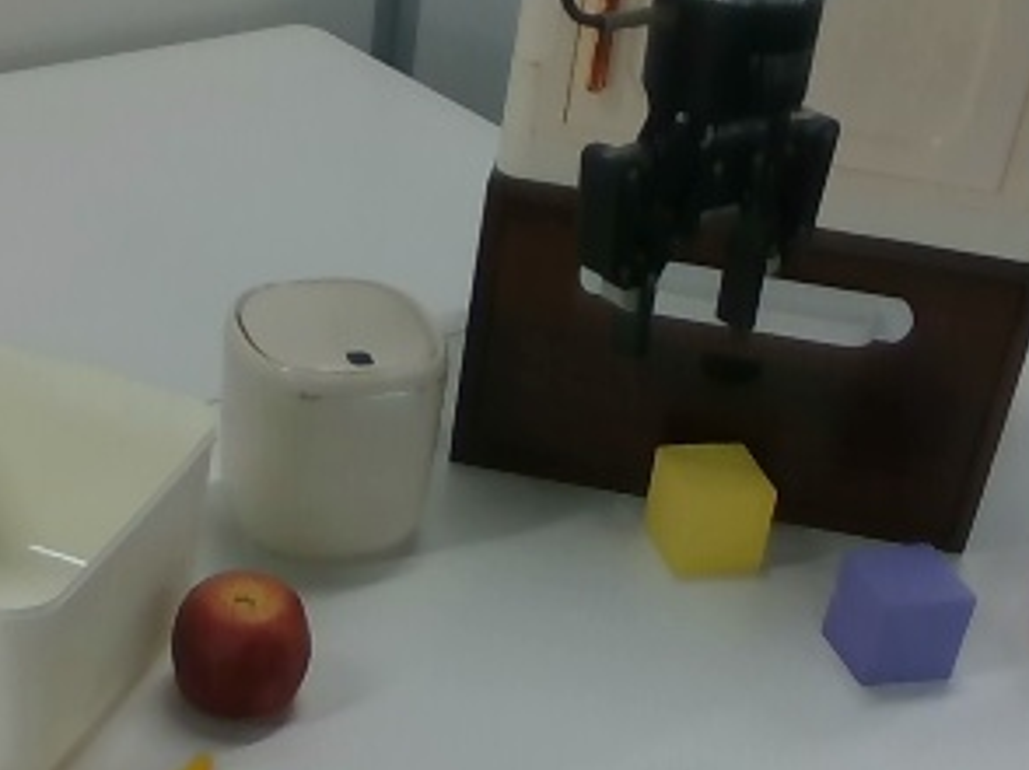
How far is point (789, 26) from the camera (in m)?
0.91
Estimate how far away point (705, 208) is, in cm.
96.7
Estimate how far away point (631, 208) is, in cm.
94.6
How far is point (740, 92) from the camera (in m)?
0.93
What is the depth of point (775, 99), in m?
0.93
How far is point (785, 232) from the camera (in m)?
1.02
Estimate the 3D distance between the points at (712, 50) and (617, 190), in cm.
7.1
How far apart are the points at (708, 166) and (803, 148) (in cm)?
7.2
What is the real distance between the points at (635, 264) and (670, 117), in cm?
6.9
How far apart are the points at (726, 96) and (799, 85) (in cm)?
3.6
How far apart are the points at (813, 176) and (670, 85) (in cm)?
10.8
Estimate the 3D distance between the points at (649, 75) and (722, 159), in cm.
5.0
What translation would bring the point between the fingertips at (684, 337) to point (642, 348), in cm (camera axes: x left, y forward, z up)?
2.4, -3.0, -0.8
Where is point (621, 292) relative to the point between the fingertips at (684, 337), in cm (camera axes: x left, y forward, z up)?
3.5, -3.6, 1.7
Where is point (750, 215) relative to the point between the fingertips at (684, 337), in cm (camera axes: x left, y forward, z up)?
-2.8, -2.4, 5.5
